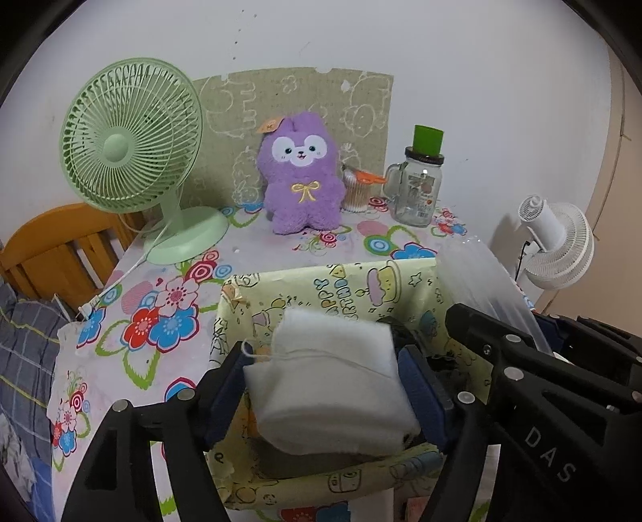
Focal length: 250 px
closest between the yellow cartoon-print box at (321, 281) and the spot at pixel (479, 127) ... The yellow cartoon-print box at (321, 281).
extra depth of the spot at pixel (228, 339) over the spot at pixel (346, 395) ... 6cm.
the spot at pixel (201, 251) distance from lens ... 36cm.
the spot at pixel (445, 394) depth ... 7cm.
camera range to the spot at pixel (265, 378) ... 9cm.
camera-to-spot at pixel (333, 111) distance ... 39cm.
